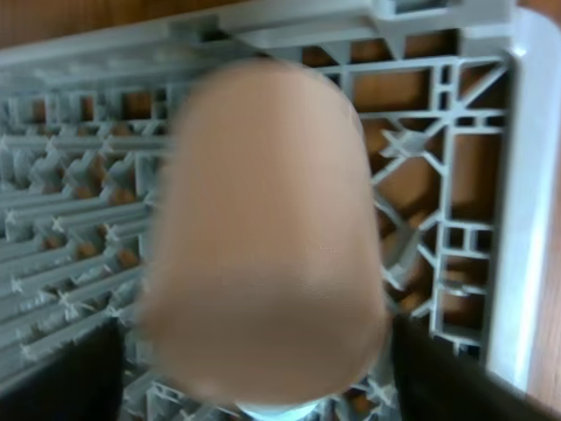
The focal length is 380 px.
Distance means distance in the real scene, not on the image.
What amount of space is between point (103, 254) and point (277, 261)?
12.14 inches

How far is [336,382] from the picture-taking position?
0.266 feet

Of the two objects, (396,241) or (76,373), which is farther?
(396,241)

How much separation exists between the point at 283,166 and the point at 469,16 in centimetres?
11.1

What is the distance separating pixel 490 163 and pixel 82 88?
0.998 ft

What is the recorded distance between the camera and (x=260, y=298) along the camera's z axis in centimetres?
7.2

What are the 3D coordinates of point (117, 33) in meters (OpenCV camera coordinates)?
(-0.085, -0.092, 0.192)

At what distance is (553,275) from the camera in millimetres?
208

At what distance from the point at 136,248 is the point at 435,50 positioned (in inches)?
10.53

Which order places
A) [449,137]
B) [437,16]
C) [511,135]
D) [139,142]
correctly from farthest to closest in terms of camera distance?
[139,142]
[449,137]
[511,135]
[437,16]

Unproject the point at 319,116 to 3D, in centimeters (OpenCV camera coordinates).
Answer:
(0.9, -2.3, 9.3)

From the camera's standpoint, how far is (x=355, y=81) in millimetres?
228

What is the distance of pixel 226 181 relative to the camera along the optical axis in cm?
8.0

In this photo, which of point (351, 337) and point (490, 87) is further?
point (490, 87)

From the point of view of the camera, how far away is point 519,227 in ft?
0.630

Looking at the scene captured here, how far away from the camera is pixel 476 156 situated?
0.680 ft

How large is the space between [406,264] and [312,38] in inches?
5.30

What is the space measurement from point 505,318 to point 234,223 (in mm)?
184

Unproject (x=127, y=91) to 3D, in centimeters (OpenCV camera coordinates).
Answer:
(-12.3, -9.6, 29.9)

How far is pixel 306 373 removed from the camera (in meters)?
0.079

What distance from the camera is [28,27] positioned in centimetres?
36.0

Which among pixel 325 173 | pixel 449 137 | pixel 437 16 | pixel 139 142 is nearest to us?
pixel 325 173

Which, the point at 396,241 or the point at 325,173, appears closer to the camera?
the point at 325,173
